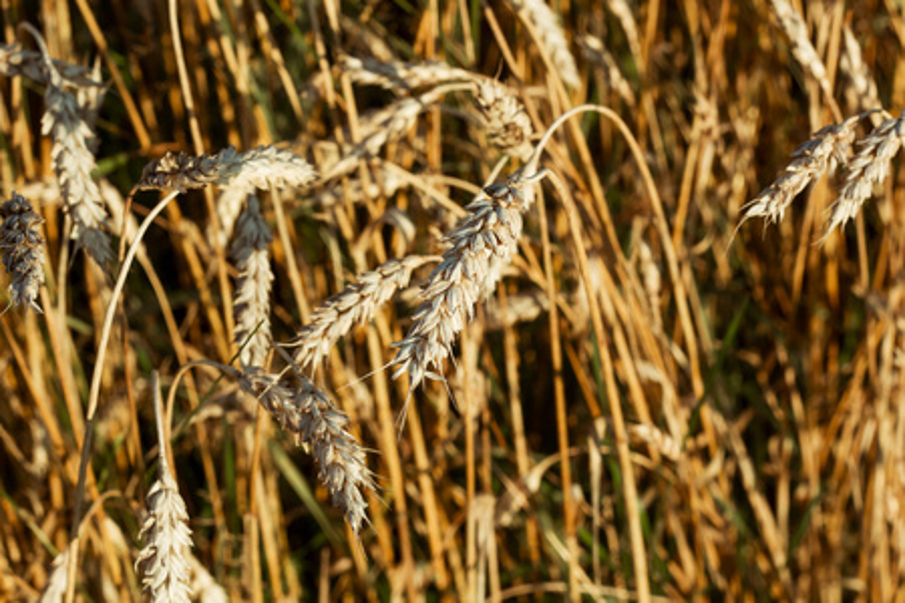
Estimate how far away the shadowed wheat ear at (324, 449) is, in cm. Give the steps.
Edges: (245, 367), (365, 521)
Physical size ≈ 7.9 cm
Apparent size = √((365 - 245)² + (521 - 367)²) = 195 px
Focal length ≈ 2530 px
Distance = focal length · physical size / apparent size = 2530 · 7.9 / 195 = 102.5 cm
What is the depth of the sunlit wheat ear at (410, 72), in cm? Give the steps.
Edges: (342, 69), (481, 78)
Physical size ≈ 6.5 cm
Apparent size = √((481 - 342)² + (78 - 69)²) = 139 px
Distance = focal length · physical size / apparent size = 2530 · 6.5 / 139 = 118.3 cm
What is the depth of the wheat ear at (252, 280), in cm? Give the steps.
Edges: (249, 194), (256, 366)
Physical size ≈ 7.5 cm
Apparent size = √((256 - 249)² + (366 - 194)²) = 172 px
Distance = focal length · physical size / apparent size = 2530 · 7.5 / 172 = 110.3 cm
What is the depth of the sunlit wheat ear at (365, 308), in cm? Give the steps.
Edges: (300, 370), (430, 255)
Physical size ≈ 7.2 cm
Apparent size = √((430 - 300)² + (370 - 255)²) = 174 px
Distance = focal length · physical size / apparent size = 2530 · 7.2 / 174 = 104.7 cm
